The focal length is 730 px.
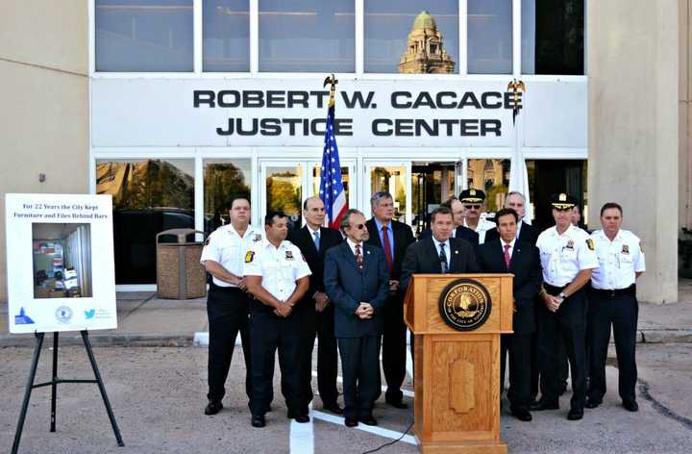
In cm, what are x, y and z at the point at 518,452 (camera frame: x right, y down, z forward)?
(127, 166, 539)

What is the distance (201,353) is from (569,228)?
4.78 meters

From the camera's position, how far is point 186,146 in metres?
13.4

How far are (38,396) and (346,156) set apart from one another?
7.81 m

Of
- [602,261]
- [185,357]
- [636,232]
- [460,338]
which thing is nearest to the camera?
[460,338]

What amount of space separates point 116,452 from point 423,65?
1015cm

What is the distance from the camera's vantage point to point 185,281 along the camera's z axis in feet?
41.7

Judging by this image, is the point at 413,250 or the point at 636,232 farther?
the point at 636,232

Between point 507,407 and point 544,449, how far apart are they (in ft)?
3.92

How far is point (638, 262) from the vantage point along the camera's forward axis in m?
6.70

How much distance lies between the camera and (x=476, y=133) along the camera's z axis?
13695 millimetres

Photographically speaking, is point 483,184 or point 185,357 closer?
point 185,357

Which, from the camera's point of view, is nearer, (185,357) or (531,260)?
(531,260)

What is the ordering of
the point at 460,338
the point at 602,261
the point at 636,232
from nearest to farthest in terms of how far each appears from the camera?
the point at 460,338
the point at 602,261
the point at 636,232

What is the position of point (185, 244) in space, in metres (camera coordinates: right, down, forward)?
(-2.78, 0.31, 12.78)

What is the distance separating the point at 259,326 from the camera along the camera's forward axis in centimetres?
611

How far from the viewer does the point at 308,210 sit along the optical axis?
255 inches

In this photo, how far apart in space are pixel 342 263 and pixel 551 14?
9.89 meters

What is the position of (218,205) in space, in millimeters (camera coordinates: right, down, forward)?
(-2385, -405, 13758)

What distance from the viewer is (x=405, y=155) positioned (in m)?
13.6

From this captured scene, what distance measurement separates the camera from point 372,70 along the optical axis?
1378 centimetres

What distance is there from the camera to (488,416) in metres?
5.37

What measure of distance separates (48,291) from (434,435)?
9.97 ft
